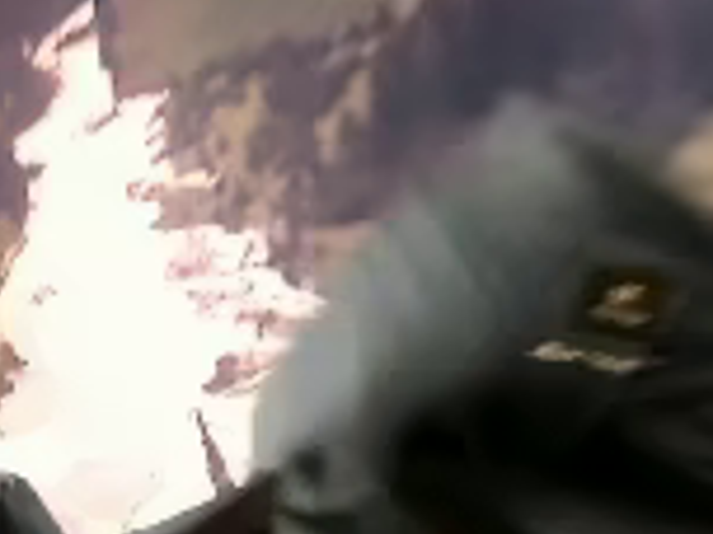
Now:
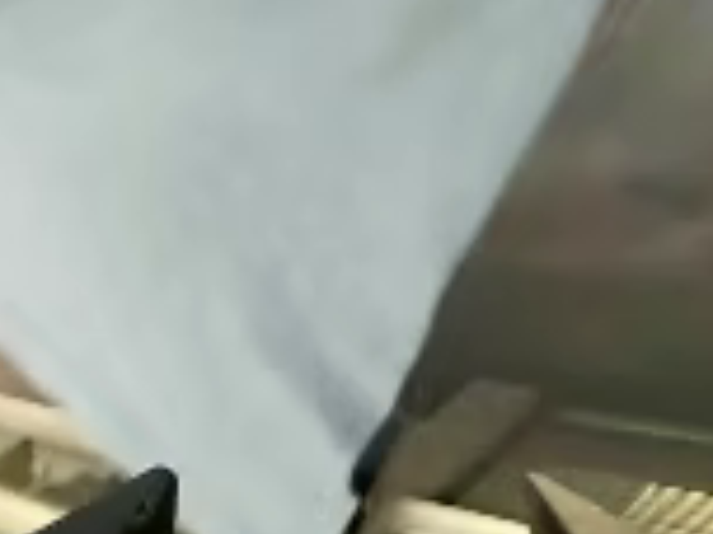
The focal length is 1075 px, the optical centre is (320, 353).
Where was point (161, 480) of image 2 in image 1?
on the gripper
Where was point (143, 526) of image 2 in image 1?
on the gripper
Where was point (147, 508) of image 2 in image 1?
on the gripper
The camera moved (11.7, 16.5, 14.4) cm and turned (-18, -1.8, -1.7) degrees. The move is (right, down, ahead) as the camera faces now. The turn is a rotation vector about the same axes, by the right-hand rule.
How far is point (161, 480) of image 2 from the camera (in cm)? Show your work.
Same point in image 1: it moves with the camera, so can't triangulate
Depth by eye ~ 16.2 cm
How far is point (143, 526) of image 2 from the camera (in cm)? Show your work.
Same point in image 1: it moves with the camera, so can't triangulate
Depth by eye ~ 14.7 cm
